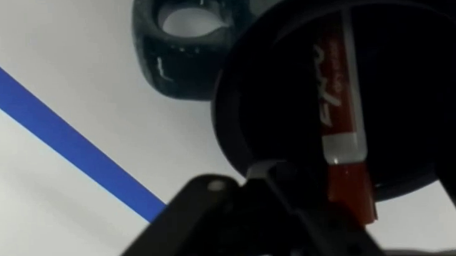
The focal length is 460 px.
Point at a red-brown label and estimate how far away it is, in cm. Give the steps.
Location: (338, 121)
Edge pixels: (327, 23), (339, 133)
Size in the image = √((339 - 327)² + (133 - 23)²) = 111 px
Real size ≈ 4.1 cm
Depth = focal length · real size / size in the image = 460 · 4.1 / 111 = 17.0 cm
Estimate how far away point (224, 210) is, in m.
0.11
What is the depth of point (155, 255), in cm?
9.2
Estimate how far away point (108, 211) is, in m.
0.33
